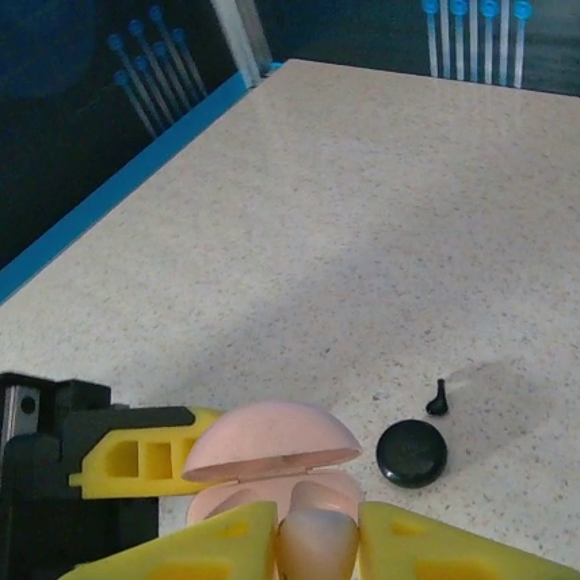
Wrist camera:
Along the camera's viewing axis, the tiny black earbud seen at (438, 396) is 393 mm out.
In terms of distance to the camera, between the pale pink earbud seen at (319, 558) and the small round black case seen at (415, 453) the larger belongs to the small round black case.
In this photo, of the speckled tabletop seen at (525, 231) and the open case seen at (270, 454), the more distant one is the speckled tabletop.
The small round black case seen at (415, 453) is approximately 48 mm in width.
